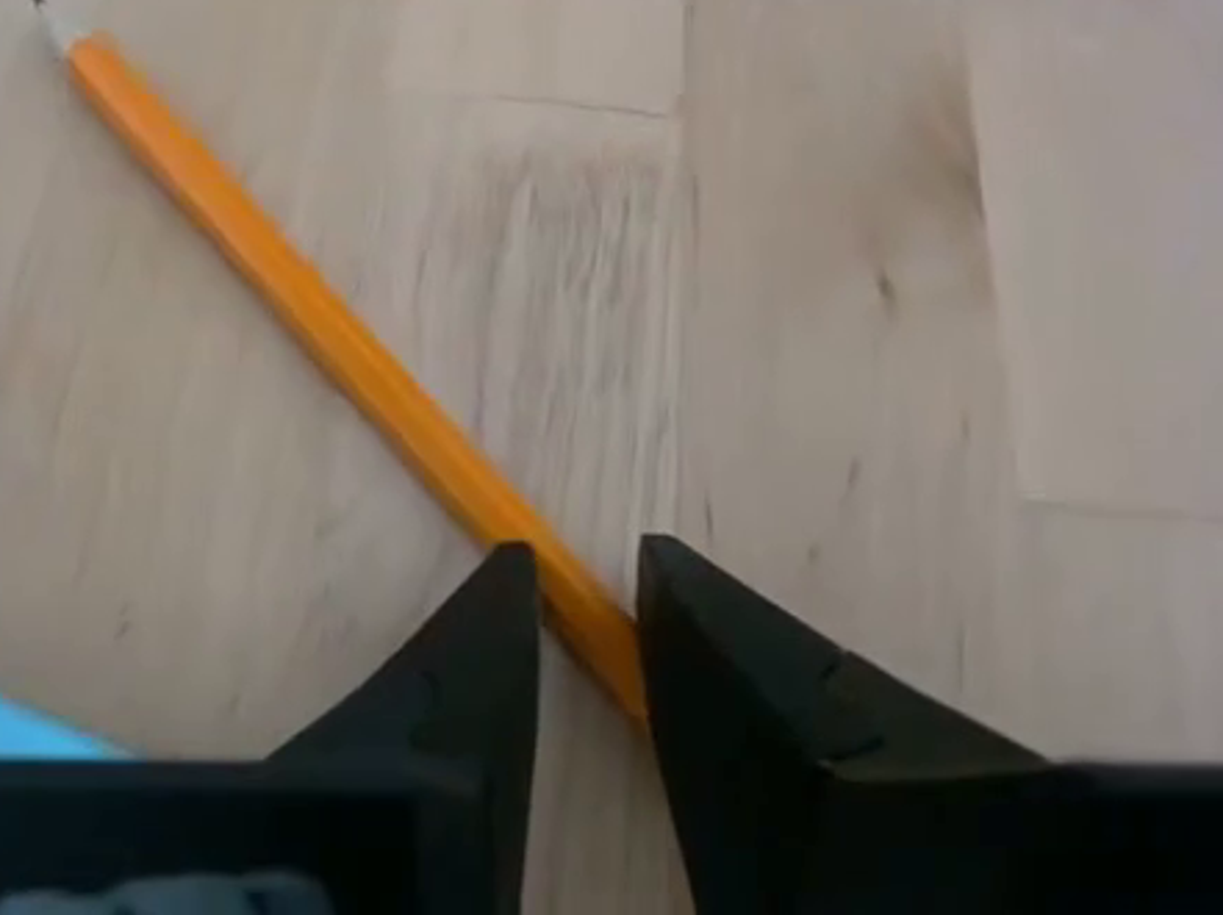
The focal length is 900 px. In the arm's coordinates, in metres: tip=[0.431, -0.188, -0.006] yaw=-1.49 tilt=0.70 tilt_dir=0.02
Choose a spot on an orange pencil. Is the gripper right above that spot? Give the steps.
Orange pencil: at (270, 278)
Spot straight below the gripper: (581, 573)
Gap right in the picture ~ -0.039 m
Gap up in the picture ~ 0.035 m
Picture right, in the arm's axes = (cos(yaw), sin(yaw)) = (cos(-1.49), sin(-1.49)) = (0.081, -0.997)
Picture up, in the arm's axes = (-sin(yaw), cos(yaw)) = (0.997, 0.081)
Move = gap right * picture right + gap up * picture up = -0.039 * (0.081, -0.997) + 0.035 * (0.997, 0.081) = (0.032, 0.042) m
Target = tip + move = (0.431, -0.188) + (0.032, 0.042) = (0.463, -0.146) m
Length of the move = sqrt(0.032**2 + 0.042**2) = 0.053 m
Lined up (within 0.02 m)? 0.053 >= 0.02, so no
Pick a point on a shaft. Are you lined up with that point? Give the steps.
Shaft: at (472, 481)
Spot straight below the gripper: (581, 573)
Gap right in the picture ~ -0.013 m
Gap up in the picture ~ 0.010 m
Picture right, in the arm's axes = (cos(yaw), sin(yaw)) = (cos(-1.49), sin(-1.49)) = (0.081, -0.997)
Picture up, in the arm's axes = (-sin(yaw), cos(yaw)) = (0.997, 0.081)
Move = gap right * picture right + gap up * picture up = -0.013 * (0.081, -0.997) + 0.010 * (0.997, 0.081) = (0.009, 0.014) m
Target = tip + move = (0.431, -0.188) + (0.009, 0.014) = (0.440, -0.174) m
Length of the move = sqrt(0.009**2 + 0.014**2) = 0.017 m
Lined up (within 0.02 m)? 0.017 < 0.02, so yes
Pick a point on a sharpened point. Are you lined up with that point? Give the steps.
Sharpened point: at (48, 18)
Spot straight below the gripper: (581, 573)
Gap right in the picture ~ -0.073 m
Gap up in the picture ~ 0.074 m
Picture right, in the arm's axes = (cos(yaw), sin(yaw)) = (cos(-1.49), sin(-1.49)) = (0.081, -0.997)
Picture up, in the arm's axes = (-sin(yaw), cos(yaw)) = (0.997, 0.081)
Move = gap right * picture right + gap up * picture up = -0.073 * (0.081, -0.997) + 0.074 * (0.997, 0.081) = (0.068, 0.079) m
Target = tip + move = (0.431, -0.188) + (0.068, 0.079) = (0.499, -0.109) m
Length of the move = sqrt(0.068**2 + 0.079**2) = 0.104 m
Lined up (within 0.02 m)? 0.104 >= 0.02, so no
